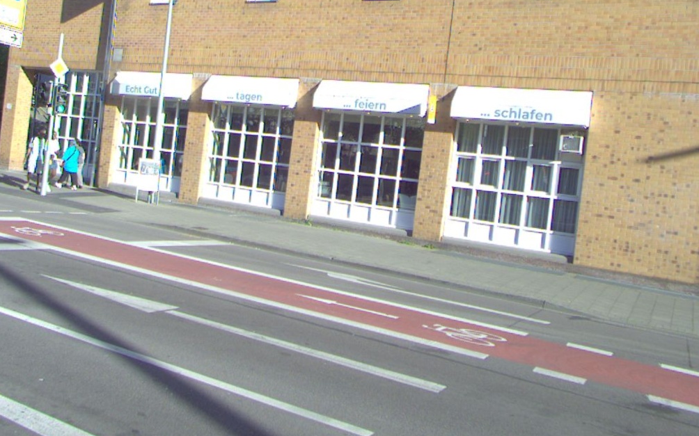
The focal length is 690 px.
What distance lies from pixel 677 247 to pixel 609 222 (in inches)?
55.1

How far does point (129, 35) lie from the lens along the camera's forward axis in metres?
22.1

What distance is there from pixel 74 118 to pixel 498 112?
15124 mm

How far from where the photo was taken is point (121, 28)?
2223 centimetres

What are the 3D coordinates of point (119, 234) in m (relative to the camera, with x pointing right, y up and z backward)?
(-4.48, -0.32, -13.03)

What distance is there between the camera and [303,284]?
1026 cm

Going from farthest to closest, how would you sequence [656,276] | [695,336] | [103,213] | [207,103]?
1. [207,103]
2. [103,213]
3. [656,276]
4. [695,336]

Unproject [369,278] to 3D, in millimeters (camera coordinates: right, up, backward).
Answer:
(326, -1014, -12312)

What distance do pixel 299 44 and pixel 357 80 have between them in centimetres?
216

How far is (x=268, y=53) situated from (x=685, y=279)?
11896 mm

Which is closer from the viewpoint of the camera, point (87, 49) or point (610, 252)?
point (610, 252)

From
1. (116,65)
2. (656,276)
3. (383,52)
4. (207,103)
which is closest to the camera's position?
(656,276)

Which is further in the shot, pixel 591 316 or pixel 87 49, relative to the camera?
pixel 87 49

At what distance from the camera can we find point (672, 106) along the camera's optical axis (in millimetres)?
15404

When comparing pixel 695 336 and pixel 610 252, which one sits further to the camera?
pixel 610 252

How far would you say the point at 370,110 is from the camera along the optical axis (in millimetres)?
17991

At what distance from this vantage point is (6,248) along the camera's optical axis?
9376mm

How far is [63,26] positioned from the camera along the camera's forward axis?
23.6 m

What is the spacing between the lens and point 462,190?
58.3 feet

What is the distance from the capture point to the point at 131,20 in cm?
2203

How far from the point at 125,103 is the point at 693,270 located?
17123 mm

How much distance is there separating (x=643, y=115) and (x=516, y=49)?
3152mm

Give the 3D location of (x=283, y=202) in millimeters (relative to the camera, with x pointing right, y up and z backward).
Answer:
(-1938, 430, -19836)
